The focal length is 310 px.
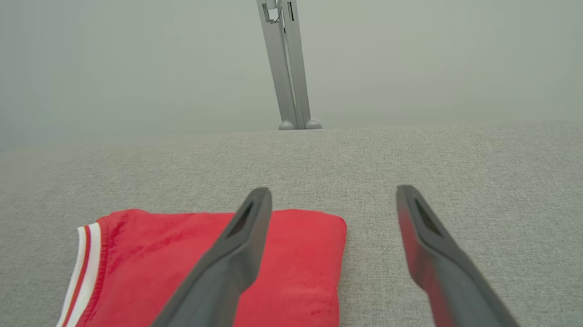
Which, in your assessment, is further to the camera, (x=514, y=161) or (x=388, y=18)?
(x=388, y=18)

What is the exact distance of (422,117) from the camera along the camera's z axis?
2.310ft

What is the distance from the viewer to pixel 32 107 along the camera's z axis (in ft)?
3.053

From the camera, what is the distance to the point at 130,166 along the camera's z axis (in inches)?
17.07

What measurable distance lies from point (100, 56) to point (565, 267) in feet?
3.098

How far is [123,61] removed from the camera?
786mm

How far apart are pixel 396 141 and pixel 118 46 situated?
699mm

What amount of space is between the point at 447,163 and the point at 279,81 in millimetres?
484

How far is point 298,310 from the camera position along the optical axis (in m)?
0.182

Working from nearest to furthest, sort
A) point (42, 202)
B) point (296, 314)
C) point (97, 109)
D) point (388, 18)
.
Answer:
1. point (296, 314)
2. point (42, 202)
3. point (388, 18)
4. point (97, 109)

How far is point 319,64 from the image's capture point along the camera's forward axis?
0.692m

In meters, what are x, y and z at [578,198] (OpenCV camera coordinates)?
(0.271, 0.033, 0.265)

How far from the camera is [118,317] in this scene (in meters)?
0.209

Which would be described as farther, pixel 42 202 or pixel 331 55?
pixel 331 55

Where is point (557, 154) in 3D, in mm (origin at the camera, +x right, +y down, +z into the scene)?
(308, -11, 329)

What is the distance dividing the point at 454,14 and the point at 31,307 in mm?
734

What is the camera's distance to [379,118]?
727 millimetres

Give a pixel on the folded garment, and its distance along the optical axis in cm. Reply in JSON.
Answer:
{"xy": [297, 299], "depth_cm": 18.9}
